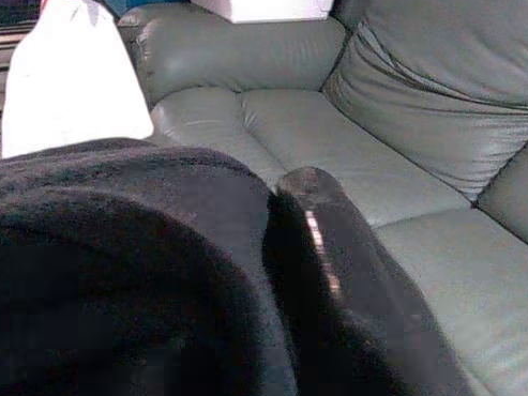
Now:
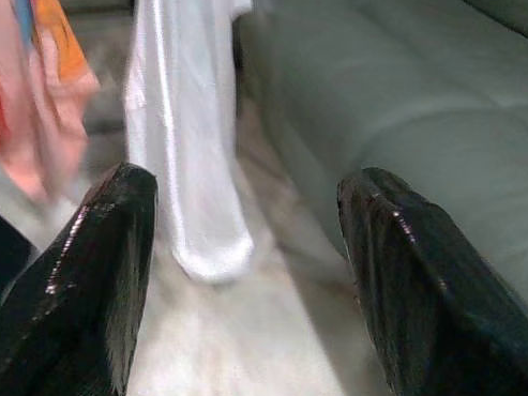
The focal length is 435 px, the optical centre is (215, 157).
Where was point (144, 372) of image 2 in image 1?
out of view
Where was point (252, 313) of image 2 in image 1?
out of view
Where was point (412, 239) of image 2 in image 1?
on the gripper
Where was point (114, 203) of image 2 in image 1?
on the gripper
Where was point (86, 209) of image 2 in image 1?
on the gripper
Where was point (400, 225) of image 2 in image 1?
on the gripper
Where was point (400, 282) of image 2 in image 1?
on the gripper
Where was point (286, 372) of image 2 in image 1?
out of view
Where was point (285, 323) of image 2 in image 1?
out of view
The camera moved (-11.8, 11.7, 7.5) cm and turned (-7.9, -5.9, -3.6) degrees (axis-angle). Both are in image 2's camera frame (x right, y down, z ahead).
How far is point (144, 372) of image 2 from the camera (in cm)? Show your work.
Same point in image 1: out of view, so can't triangulate
Depth ≈ 77.4 cm
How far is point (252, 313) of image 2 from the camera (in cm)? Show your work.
Same point in image 1: out of view, so can't triangulate
Depth ≈ 85.5 cm
